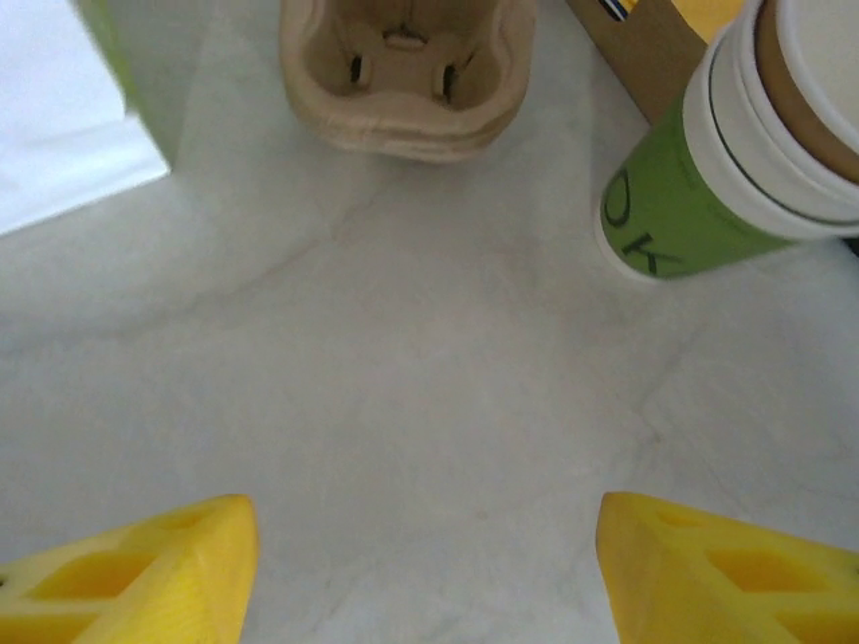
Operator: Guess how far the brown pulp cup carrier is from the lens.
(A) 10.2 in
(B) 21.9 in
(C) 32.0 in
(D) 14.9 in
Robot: (A) 10.2 in
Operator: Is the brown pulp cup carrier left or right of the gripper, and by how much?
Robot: 0.4 in to the left.
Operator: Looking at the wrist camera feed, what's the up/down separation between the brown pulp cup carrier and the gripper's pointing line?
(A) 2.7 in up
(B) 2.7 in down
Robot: (A) 2.7 in up
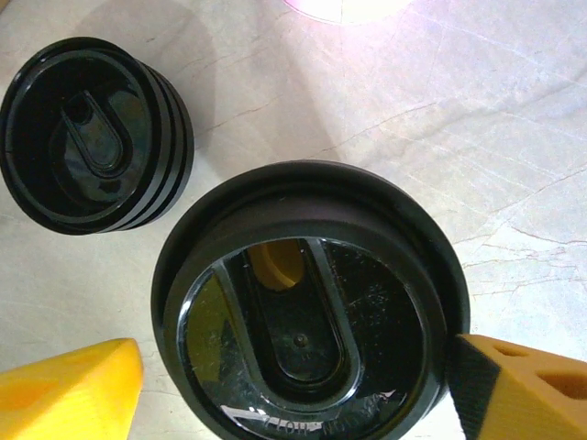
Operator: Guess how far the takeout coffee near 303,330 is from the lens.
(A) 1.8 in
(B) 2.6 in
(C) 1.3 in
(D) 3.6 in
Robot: (D) 3.6 in
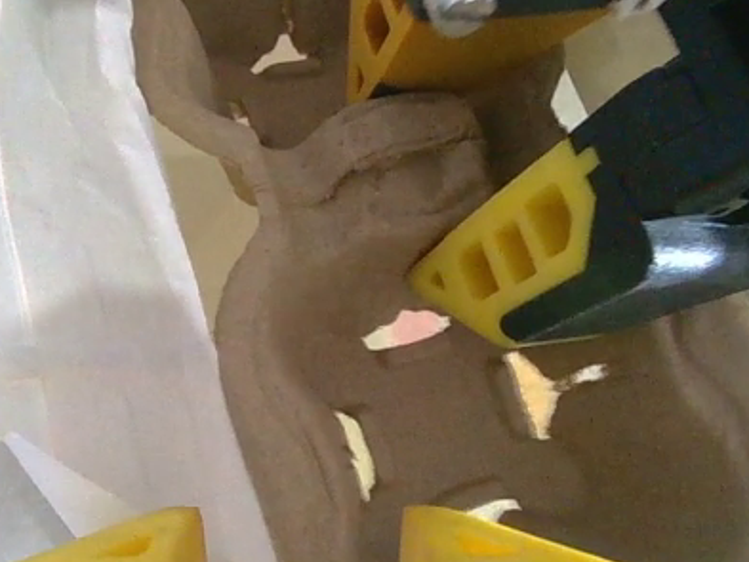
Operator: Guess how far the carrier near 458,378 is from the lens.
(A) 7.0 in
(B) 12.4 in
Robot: (A) 7.0 in
